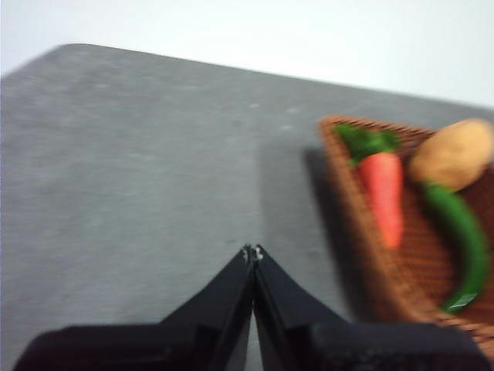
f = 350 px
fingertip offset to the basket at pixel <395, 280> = right: 9 cm, down: 6 cm and forward: 8 cm
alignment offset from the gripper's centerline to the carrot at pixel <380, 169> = right: 13 cm and down: 4 cm
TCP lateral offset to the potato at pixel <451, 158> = right: 21 cm
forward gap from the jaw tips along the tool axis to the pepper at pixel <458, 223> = 18 cm
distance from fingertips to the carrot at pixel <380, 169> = 27 cm
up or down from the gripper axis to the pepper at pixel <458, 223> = down
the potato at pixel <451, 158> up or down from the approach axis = down
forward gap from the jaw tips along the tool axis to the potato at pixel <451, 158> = 25 cm
